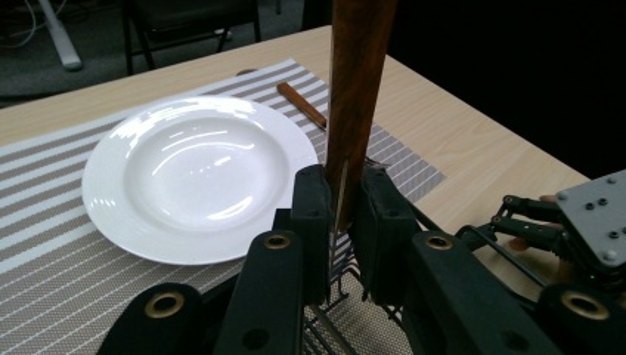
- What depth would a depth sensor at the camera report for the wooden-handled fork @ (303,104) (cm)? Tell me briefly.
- The depth is 41.9 centimetres.
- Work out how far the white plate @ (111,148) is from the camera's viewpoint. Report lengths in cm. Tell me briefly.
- 30.1 centimetres from the camera.
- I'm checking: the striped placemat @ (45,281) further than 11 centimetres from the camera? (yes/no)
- Yes.
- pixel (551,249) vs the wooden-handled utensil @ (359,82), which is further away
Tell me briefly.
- Pixel (551,249) is further.
